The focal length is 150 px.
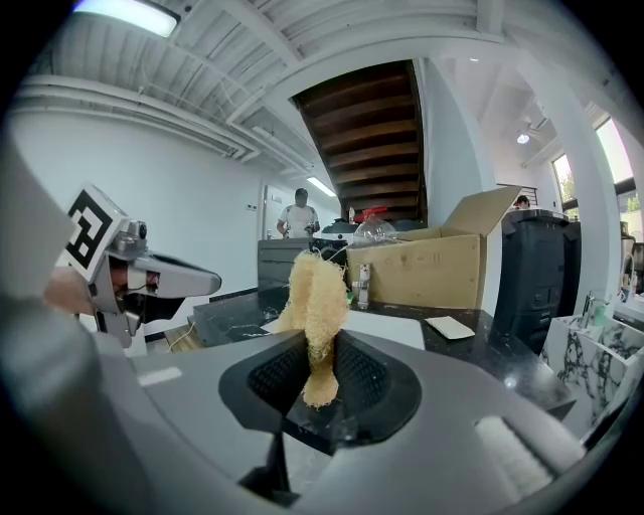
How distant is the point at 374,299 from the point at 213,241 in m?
2.302

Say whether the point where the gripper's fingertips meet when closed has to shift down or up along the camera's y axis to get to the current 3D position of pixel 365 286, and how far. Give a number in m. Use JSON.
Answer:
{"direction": "down", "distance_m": 0.069}

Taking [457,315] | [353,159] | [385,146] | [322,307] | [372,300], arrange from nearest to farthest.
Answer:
1. [322,307]
2. [457,315]
3. [372,300]
4. [385,146]
5. [353,159]

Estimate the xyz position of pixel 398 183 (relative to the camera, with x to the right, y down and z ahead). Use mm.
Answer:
(1059, -1012, 1892)

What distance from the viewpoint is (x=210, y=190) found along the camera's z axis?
6.045 feet

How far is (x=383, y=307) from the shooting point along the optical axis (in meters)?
0.556

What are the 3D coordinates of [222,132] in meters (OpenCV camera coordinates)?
(-1.282, -1.575, 1.408)

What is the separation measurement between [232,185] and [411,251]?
2.699 meters

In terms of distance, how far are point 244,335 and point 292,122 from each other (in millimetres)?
2182

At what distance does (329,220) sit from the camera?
14.422 ft

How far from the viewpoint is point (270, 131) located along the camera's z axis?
176.0 centimetres

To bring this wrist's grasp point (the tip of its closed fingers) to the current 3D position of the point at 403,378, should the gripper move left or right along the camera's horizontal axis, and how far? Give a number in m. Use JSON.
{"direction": "right", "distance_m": 0.037}

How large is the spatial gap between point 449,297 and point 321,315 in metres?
0.623

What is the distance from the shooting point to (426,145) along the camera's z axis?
1.320m

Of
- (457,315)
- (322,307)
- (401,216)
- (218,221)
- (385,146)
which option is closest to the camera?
(322,307)

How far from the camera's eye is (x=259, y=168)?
2.572 m

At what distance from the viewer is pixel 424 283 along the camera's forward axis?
1.690 ft

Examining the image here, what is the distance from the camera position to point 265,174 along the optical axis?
272.1 centimetres

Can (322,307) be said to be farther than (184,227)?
No

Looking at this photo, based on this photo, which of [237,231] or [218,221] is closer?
[218,221]

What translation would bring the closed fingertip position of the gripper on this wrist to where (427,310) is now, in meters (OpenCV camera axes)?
(0.397, 0.153, 0.384)

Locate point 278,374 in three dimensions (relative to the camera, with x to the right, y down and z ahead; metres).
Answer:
(-0.023, 0.061, 0.064)

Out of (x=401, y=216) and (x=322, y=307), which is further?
(x=401, y=216)

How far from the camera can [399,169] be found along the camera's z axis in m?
1.684

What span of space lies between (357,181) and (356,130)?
2.339ft

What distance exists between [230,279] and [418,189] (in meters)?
3.080

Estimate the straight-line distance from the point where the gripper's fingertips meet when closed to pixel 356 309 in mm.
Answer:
496
